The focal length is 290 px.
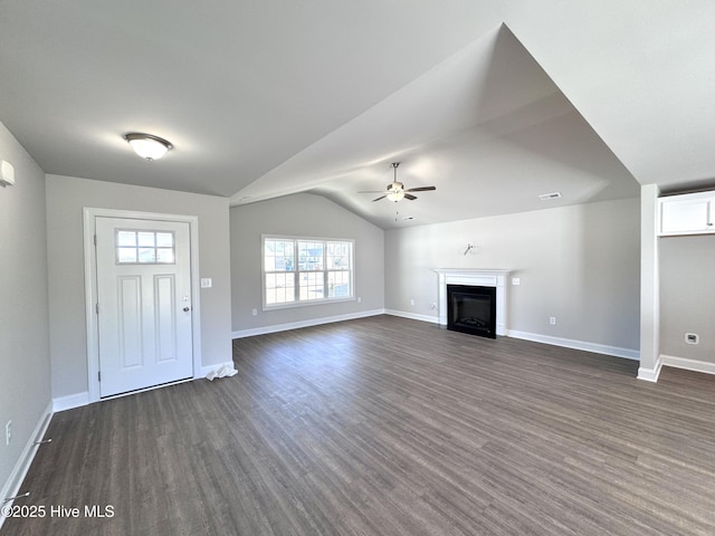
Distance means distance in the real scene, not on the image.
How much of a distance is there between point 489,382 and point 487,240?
340 centimetres

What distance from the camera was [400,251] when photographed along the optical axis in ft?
26.3

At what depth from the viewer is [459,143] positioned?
369 cm

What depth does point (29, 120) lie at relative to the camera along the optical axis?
5.98 feet

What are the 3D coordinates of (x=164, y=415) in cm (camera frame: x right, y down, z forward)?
(-193, 148, 290)

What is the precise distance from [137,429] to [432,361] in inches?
143

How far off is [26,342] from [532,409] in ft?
14.8

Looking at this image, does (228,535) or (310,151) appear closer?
(228,535)

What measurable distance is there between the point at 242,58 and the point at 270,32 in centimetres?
22

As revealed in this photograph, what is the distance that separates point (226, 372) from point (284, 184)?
2.73m

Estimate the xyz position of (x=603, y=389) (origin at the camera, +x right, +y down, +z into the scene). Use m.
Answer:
(2.88, 1.42, 3.40)

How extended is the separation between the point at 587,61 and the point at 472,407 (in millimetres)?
2953

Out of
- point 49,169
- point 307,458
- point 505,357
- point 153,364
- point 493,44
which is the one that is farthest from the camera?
point 505,357

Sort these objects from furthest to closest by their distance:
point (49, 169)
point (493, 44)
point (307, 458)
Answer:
1. point (49, 169)
2. point (307, 458)
3. point (493, 44)

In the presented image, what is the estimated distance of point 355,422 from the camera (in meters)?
2.75

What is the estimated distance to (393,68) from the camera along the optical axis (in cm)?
149

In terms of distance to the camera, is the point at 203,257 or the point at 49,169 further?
the point at 203,257

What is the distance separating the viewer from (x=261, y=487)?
1.97m

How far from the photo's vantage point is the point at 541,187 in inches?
180

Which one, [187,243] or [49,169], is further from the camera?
[187,243]

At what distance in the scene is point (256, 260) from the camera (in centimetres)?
614

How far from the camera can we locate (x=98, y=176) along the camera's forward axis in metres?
3.08

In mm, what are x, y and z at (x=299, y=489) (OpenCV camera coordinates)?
(-385, 1484, 1943)
